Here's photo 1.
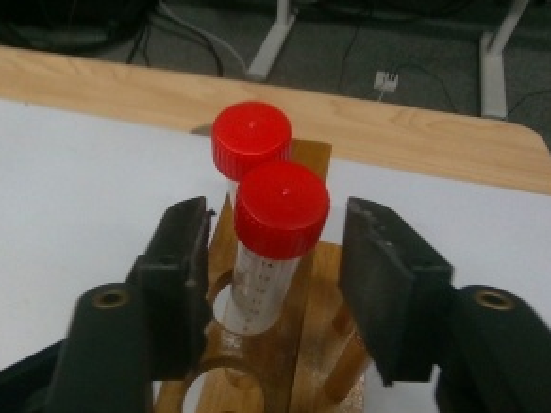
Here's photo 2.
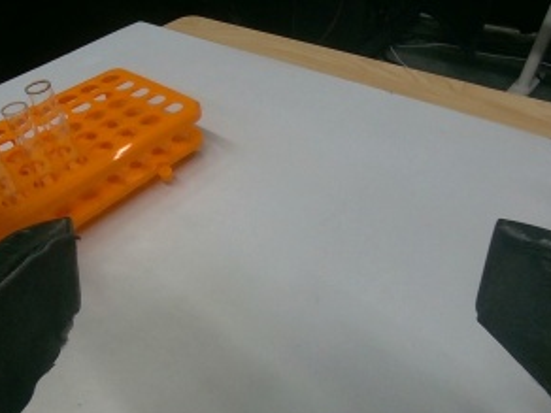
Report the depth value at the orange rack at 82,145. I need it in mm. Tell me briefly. About 292 millimeters.
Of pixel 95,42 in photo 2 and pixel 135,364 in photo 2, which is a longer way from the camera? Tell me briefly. Looks like pixel 95,42 in photo 2.
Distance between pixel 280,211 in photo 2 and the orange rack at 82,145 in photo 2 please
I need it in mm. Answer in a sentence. My estimate is 155 millimeters.
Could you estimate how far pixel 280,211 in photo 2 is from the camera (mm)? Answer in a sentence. It's roughly 303 millimeters from the lens.
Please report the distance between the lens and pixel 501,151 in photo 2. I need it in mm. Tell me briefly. Estimated at 347 millimeters.
